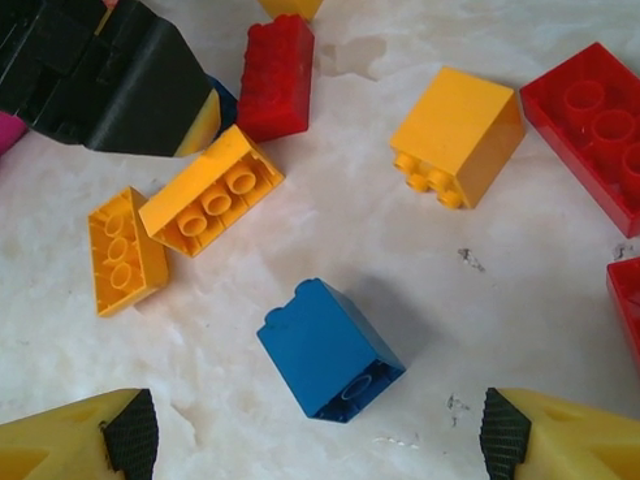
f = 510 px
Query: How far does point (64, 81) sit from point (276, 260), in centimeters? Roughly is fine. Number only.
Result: 11
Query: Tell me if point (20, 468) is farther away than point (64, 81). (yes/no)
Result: No
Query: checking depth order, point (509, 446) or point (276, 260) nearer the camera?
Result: point (509, 446)
